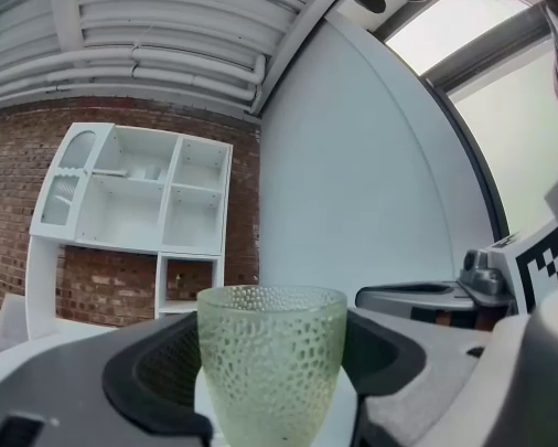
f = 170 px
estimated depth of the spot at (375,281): 43.5 cm
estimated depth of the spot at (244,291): 9.5 cm
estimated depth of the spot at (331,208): 64.1 cm
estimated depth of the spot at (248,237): 116.5 cm
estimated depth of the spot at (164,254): 61.2 cm
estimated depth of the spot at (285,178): 99.0 cm
